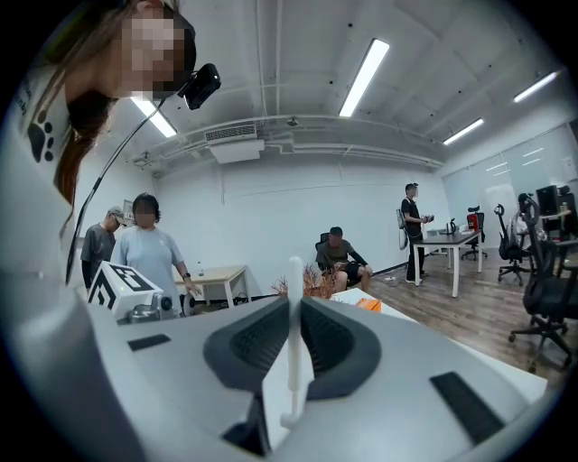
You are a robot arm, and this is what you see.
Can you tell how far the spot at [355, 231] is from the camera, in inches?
109.4 inches
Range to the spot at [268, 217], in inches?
102.6 inches
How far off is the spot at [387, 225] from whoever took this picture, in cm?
288.1 centimetres
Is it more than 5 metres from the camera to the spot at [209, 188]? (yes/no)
no
